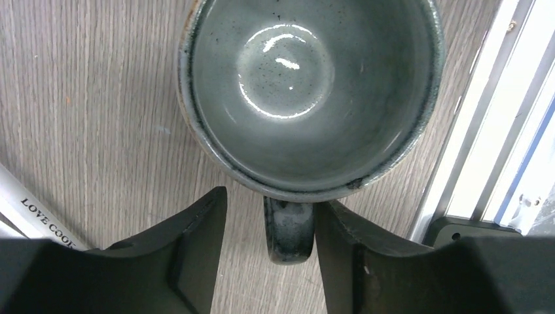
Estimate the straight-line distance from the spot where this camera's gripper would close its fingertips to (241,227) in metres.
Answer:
0.056

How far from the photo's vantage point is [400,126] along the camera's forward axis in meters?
0.098

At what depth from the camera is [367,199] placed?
196mm

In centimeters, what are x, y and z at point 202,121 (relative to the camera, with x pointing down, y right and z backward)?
(-1.2, -2.1, -8.4)

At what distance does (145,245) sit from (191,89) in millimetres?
44

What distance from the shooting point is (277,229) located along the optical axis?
0.111 m

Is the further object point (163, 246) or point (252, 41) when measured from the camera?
point (252, 41)

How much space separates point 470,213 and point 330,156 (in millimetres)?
158

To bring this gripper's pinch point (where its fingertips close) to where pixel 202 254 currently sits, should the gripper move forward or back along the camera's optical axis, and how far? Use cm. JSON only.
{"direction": "back", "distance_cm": 4.6}

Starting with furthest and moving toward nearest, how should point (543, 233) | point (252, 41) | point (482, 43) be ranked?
point (543, 233) → point (482, 43) → point (252, 41)

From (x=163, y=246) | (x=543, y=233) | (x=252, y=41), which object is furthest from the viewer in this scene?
(x=543, y=233)

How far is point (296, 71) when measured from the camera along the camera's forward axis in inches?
6.10

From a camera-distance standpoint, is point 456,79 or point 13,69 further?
point 456,79

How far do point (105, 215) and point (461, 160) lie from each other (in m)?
0.242

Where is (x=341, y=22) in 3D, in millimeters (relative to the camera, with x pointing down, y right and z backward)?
(-62, 30, -126)

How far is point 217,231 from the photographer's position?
0.432 ft

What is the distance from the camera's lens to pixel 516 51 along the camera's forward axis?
6.79 inches

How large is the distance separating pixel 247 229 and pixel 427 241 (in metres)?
0.132

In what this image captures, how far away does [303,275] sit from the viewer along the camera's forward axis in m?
0.211

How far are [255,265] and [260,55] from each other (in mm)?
142

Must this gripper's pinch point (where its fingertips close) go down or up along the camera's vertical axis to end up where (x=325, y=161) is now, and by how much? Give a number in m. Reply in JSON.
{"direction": "up", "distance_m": 0.018}

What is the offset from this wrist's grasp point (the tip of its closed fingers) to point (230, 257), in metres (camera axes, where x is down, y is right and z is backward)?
(0.051, -0.028, -0.051)

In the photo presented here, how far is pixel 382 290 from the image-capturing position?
5.9 cm

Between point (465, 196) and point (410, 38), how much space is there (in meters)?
0.158

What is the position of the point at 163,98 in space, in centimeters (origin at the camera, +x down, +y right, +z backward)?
(-3.6, -6.4, -16.3)

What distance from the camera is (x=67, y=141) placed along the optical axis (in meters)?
0.166
